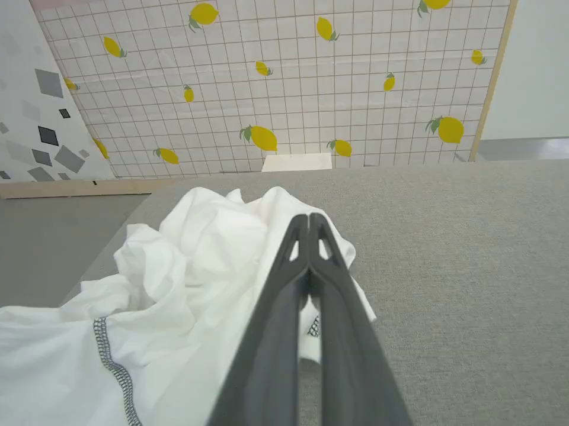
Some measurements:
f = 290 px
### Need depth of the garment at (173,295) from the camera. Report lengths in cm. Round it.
19

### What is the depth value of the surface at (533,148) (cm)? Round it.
107

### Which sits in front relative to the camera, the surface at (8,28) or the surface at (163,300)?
surface at (163,300)

